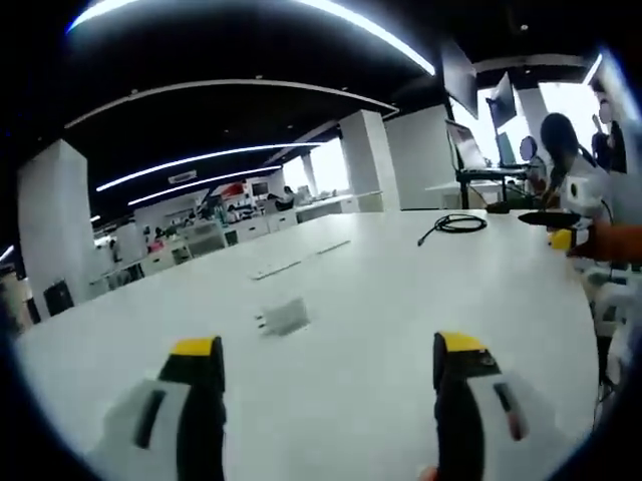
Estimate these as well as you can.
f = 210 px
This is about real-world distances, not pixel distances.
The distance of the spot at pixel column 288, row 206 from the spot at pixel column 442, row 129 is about 384 cm.
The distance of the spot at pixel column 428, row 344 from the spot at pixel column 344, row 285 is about 19 cm.
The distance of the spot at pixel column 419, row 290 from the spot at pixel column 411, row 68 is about 400 cm.
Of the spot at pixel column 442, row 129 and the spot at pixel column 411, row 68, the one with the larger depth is the spot at pixel column 442, row 129.
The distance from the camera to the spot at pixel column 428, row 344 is 17 cm.
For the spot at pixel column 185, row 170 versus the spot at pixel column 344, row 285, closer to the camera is the spot at pixel column 344, row 285.
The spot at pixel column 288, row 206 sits 348 cm from the camera.
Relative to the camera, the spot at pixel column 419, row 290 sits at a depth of 27 cm.
